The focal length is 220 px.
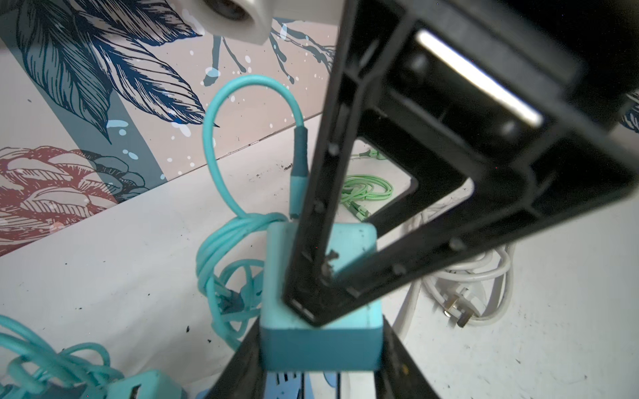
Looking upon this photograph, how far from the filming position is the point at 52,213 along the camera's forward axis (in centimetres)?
36.3

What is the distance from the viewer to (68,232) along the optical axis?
0.338 metres

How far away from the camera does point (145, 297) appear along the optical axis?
0.256m

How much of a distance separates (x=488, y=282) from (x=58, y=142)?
61.8 cm

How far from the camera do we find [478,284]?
9.00 inches

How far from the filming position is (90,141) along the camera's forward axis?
1.208 feet

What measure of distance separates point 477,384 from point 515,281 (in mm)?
122

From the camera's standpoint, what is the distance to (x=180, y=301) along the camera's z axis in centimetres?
25.0

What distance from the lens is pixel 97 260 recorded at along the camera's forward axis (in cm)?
29.7

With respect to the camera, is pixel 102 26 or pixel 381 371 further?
pixel 102 26

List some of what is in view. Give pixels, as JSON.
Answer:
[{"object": "boxy teal charger plug", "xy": [319, 348]}]

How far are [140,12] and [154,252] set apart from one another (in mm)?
360

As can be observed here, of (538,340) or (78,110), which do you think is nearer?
(538,340)

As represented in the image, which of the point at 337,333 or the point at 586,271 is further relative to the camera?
the point at 586,271

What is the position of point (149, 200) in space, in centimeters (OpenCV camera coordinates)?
(-29.5, 0.1, 38.9)

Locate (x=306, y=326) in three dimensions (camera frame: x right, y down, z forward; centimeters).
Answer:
(-0.4, 3.7, 7.1)

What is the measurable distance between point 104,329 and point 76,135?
0.989ft

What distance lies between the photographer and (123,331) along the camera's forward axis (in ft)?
0.753
